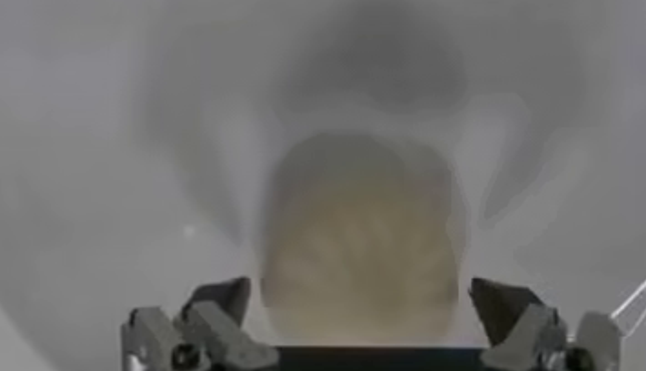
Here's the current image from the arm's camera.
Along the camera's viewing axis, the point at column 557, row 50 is 0.248 meters out.
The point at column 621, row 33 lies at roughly 0.244 meters from the camera.
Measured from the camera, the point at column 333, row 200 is 0.249 meters away.
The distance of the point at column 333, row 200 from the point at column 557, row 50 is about 0.114 meters.
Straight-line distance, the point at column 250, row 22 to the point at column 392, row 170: 0.084 meters.
